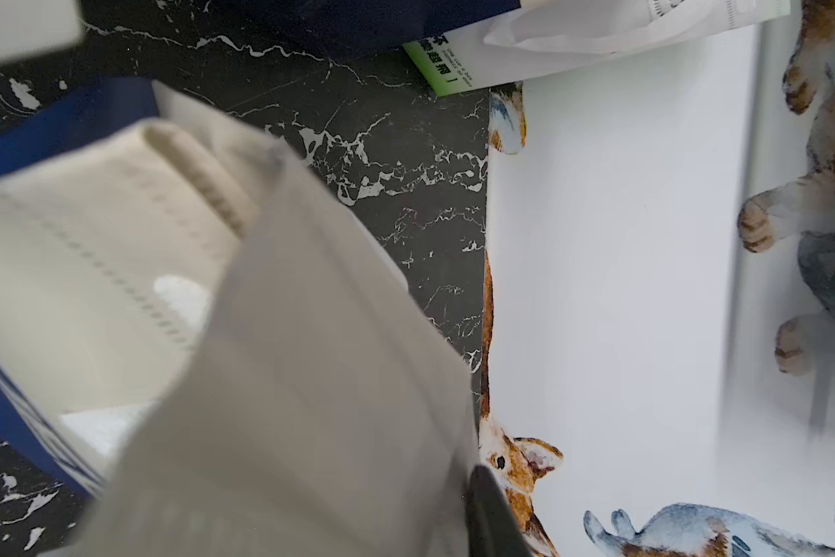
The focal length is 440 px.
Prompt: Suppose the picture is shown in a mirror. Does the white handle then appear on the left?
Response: yes

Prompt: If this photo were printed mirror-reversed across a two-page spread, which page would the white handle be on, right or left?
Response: left

